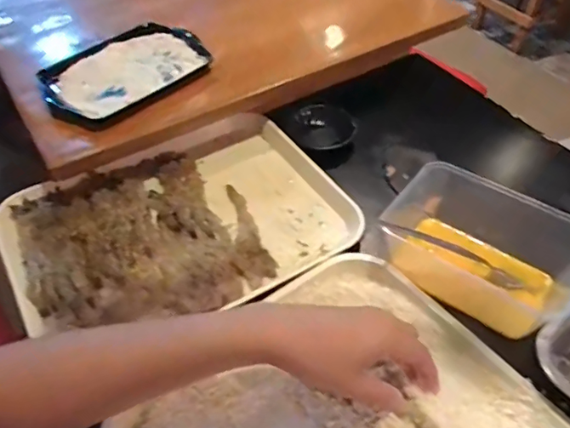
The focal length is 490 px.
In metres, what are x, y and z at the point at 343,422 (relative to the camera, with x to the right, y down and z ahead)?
(0.047, 0.167, 0.381)

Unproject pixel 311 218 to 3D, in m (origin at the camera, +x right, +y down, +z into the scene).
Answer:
(0.030, 0.005, 0.548)

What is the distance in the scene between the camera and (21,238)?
1.730 feet

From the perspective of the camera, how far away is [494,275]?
49.5 centimetres

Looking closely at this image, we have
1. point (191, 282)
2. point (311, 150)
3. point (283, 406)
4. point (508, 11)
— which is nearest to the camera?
point (283, 406)

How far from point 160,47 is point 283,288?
383 mm

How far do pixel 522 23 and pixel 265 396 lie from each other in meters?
2.419

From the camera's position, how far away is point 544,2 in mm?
2227

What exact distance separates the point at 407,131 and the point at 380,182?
0.295ft

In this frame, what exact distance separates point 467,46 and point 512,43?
243 mm

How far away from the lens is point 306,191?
0.574 m

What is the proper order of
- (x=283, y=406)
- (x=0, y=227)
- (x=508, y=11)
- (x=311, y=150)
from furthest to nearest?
(x=508, y=11), (x=311, y=150), (x=0, y=227), (x=283, y=406)

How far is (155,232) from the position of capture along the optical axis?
531 mm

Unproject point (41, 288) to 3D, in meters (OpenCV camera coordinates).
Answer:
(-0.243, 0.074, 0.479)

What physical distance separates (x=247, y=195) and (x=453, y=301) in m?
0.255

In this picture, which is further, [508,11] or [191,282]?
[508,11]

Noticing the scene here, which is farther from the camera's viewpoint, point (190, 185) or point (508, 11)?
point (508, 11)

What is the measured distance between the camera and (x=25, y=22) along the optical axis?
79.5 centimetres

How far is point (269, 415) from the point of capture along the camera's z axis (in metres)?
0.395

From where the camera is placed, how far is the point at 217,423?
0.394m

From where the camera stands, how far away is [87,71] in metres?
0.627

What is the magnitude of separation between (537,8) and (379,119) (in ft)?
6.692

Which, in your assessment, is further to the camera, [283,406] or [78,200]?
[78,200]
